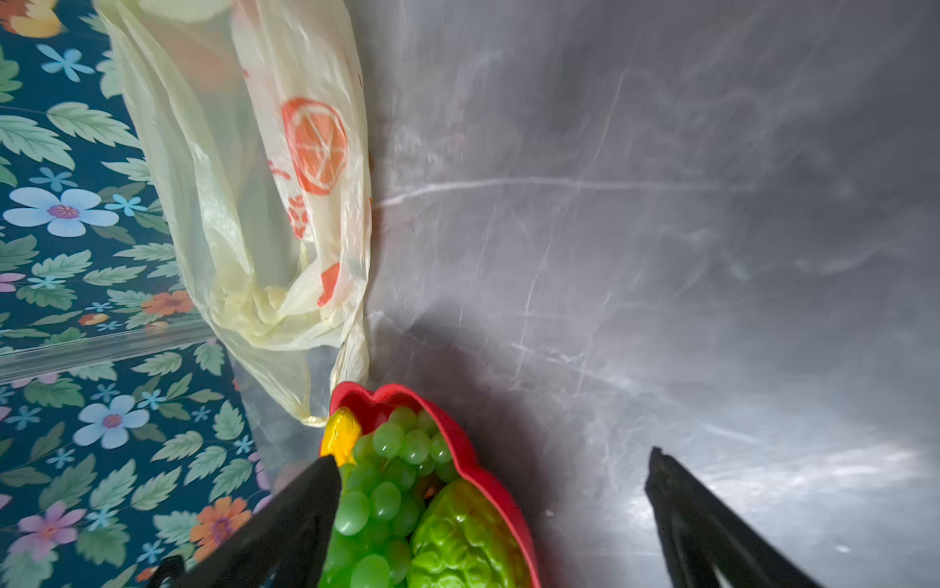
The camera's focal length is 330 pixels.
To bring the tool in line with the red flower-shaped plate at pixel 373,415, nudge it left.
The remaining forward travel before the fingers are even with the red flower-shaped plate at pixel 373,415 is 129 millimetres.
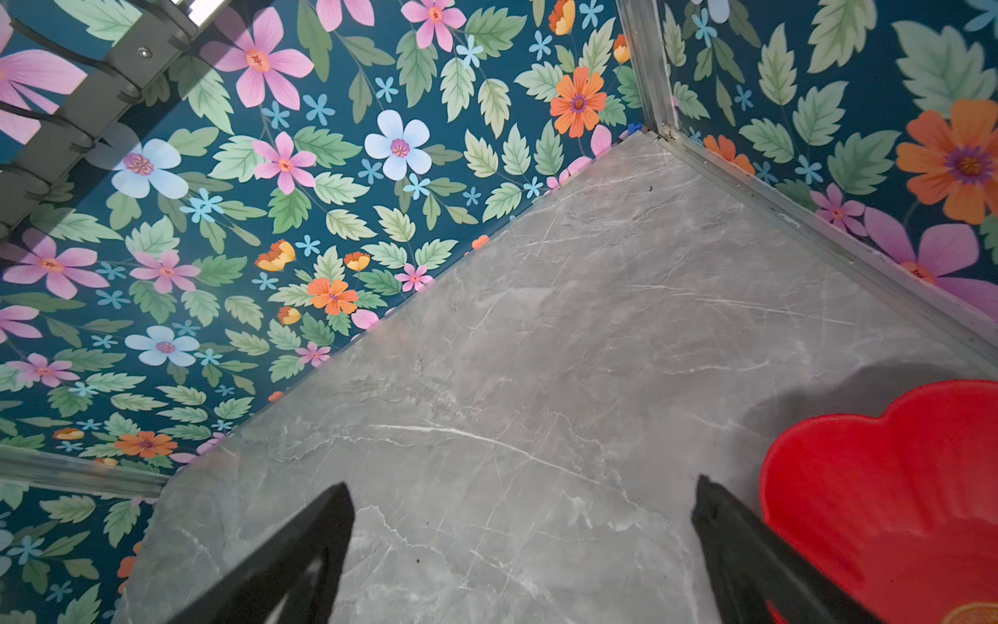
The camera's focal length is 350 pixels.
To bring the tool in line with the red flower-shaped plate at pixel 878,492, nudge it right.
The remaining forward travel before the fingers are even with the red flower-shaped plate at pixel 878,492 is 78 millimetres.
